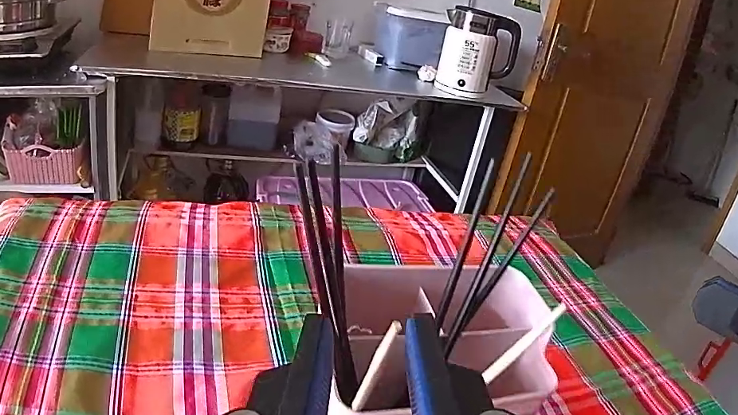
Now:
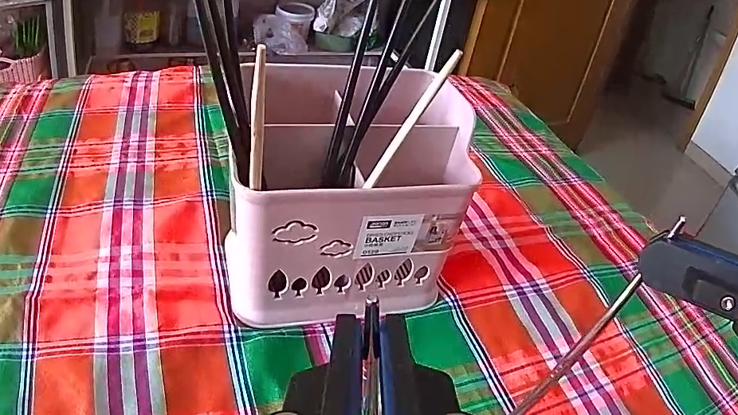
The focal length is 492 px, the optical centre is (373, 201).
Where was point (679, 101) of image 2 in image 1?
[703, 199]
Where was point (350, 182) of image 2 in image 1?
hidden
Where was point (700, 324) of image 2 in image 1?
out of view
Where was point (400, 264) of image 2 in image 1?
out of view
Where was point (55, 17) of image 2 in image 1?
[98, 112]
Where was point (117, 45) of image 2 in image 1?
[157, 140]
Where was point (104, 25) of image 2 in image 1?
[145, 120]
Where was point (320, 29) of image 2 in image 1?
[360, 139]
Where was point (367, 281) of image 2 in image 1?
out of view
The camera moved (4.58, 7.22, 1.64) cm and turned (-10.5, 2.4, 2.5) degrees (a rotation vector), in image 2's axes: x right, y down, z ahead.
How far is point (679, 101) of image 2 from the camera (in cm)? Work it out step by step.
In image 1: (703, 199)
Lens distortion: too large to triangulate
Depth by eye: about 343.1 cm
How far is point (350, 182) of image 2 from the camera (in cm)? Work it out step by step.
In image 1: hidden, so can't triangulate
Depth by eye: about 29.6 cm
